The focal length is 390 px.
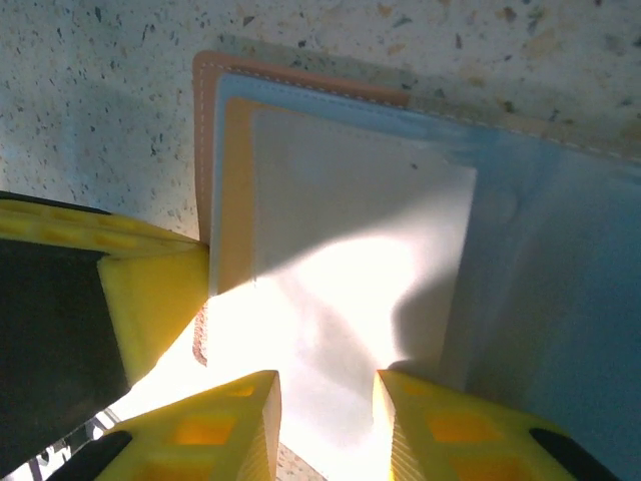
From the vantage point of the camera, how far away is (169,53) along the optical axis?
11.4 centimetres

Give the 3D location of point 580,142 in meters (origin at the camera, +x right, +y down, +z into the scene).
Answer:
(0.044, -0.017, 0.065)

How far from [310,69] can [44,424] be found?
0.10 m

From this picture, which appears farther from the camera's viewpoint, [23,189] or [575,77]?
[23,189]

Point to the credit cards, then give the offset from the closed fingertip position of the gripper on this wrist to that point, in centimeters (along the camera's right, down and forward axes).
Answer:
(361, 241), offset (0.7, -3.5, -0.4)

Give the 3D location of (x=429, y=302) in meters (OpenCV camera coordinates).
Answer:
(0.023, 0.012, 0.084)

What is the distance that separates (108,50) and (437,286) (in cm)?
12.9

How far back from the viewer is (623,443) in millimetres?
71

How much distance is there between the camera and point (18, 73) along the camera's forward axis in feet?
0.55

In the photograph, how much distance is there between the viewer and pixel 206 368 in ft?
0.47

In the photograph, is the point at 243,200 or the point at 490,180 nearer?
the point at 490,180

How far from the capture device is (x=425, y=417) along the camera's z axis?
68 mm

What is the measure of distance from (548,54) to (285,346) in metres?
0.09

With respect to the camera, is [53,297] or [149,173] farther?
[149,173]

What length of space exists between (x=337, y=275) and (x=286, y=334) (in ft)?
0.09

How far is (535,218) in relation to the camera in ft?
0.23

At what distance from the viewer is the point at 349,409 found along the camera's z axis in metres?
0.11

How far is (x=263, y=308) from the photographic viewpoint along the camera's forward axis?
0.11 metres
